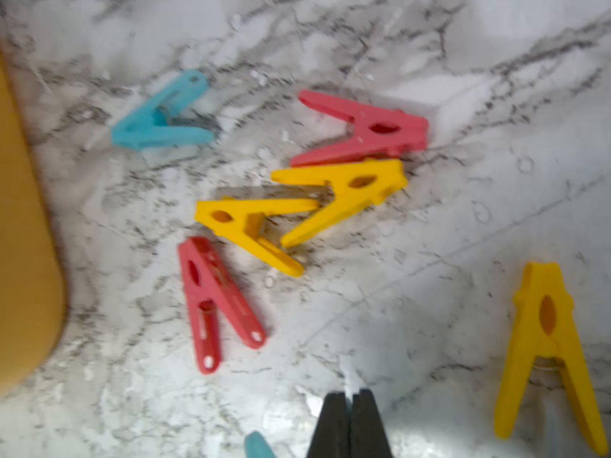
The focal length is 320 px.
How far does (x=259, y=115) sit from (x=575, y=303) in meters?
0.15

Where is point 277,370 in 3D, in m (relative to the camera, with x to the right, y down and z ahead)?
(-0.011, 0.057, 0.143)

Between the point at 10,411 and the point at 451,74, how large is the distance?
0.948 ft

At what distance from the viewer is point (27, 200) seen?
19.5 centimetres

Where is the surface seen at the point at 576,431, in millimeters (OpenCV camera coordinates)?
(90, 63, 96)

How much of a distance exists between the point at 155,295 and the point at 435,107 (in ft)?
0.51

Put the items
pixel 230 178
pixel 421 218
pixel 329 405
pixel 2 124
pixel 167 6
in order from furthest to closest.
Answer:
1. pixel 2 124
2. pixel 167 6
3. pixel 230 178
4. pixel 421 218
5. pixel 329 405

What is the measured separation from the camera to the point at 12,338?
0.545ft

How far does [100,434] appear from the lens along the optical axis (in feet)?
0.60

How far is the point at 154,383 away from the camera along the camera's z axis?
6.72 inches

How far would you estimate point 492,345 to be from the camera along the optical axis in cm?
10.8

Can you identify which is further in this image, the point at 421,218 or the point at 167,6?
the point at 167,6

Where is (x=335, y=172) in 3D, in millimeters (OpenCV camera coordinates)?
(12, -21, 125)

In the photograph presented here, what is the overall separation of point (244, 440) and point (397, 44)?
0.561 feet

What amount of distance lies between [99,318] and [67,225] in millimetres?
55

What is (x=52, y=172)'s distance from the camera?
0.21 meters

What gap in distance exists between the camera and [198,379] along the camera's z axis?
16.0 cm

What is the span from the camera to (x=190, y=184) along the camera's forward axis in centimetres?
17.0

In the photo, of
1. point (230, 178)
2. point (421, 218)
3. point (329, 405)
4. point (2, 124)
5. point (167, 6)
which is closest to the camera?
point (329, 405)

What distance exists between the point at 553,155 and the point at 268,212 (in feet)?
0.36

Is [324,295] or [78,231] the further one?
[78,231]

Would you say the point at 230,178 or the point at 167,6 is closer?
the point at 230,178

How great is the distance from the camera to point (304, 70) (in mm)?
147
